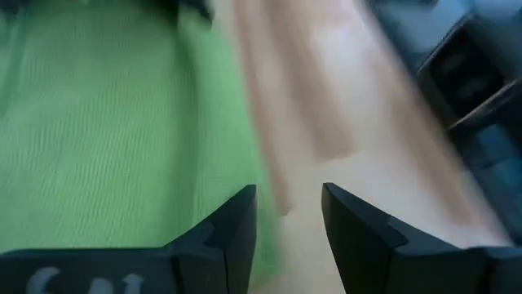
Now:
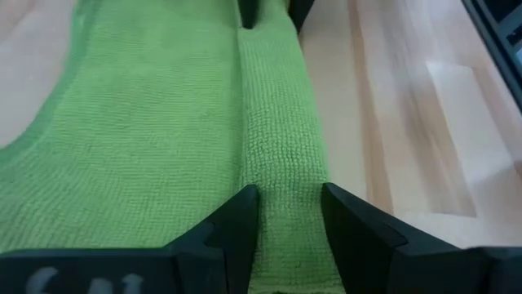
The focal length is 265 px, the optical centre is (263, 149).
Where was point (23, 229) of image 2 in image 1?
out of view
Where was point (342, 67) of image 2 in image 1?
[238, 61]
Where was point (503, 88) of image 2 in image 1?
[385, 48]
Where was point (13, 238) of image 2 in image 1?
out of view
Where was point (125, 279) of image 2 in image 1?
on the gripper
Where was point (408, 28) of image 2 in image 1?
[298, 12]
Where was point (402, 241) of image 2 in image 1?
on the gripper
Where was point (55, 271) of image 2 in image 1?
on the gripper
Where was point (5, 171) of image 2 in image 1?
out of view
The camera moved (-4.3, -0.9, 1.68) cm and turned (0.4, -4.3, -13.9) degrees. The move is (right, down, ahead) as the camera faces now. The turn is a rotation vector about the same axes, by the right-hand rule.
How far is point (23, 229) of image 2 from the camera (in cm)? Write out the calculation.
In image 1: out of view, so can't triangulate
Depth by eye ≈ 10.7 cm
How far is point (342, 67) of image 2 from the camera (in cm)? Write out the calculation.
In image 1: (238, 61)
Lens distortion: small
Without the rotation = (238, 61) rotated by (-0.4, 4.3, 13.9) degrees = (279, 62)
Parallax in x = 279 - 342 = -63 px
Pixels from centre = 279 - 263 = 16 px
Depth = (focal length · move right - pixels from centre · move ahead) / parallax = (265 · (-4.3) - 16 · 1.68) / (-63) = (-1139.5 - 26.88) / (-63) = -1166.38 / (-63) = 18.5 cm
